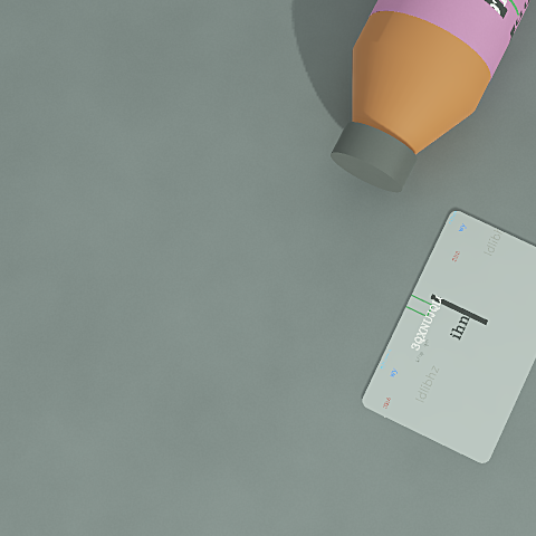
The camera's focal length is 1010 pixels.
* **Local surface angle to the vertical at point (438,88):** 51 deg
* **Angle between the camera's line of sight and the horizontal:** 80 deg
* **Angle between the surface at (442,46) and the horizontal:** 14 deg
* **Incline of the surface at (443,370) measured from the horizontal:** 0 deg
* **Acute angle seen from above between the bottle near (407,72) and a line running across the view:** 63 deg
